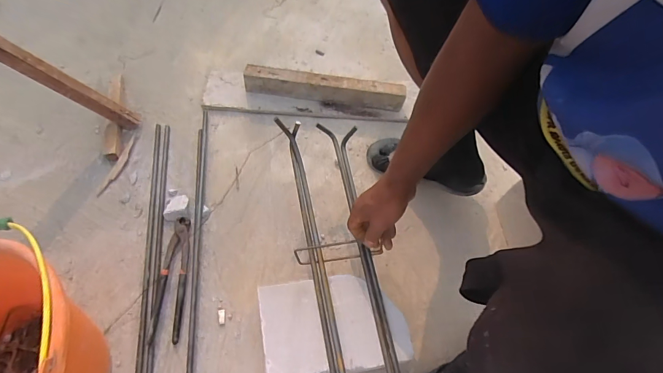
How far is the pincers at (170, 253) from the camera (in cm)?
65.0
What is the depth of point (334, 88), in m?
0.853
